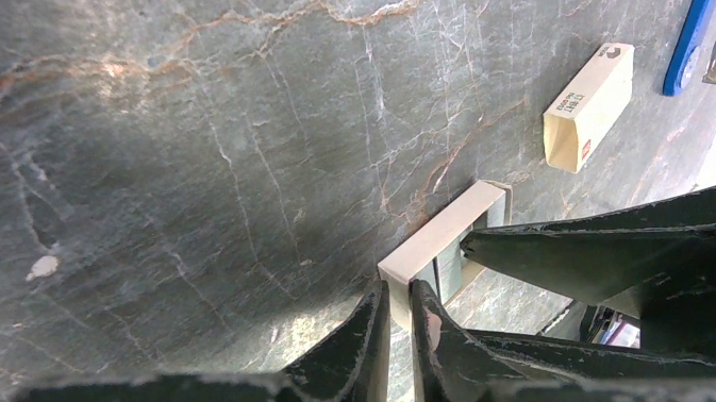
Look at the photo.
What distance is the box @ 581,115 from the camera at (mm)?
189 millimeters
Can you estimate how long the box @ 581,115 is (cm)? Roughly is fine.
6 centimeters
